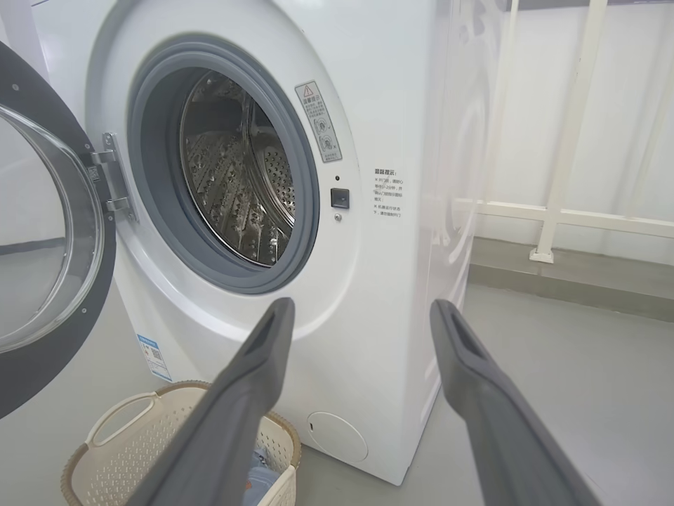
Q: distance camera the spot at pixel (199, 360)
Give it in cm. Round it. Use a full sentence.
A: The estimated depth of the spot at pixel (199, 360) from the camera is 65 cm.
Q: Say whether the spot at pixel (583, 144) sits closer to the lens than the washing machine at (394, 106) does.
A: No
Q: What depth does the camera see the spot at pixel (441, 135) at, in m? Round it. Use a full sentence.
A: From the viewpoint of this photo, the spot at pixel (441, 135) is 0.35 m away.
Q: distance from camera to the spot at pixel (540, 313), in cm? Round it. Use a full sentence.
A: The spot at pixel (540, 313) lies at roughly 97 cm from the camera.
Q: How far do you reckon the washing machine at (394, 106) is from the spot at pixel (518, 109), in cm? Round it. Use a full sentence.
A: From the washing machine at (394, 106) to the spot at pixel (518, 109) it is 102 cm.
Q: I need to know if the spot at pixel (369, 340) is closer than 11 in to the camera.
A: No
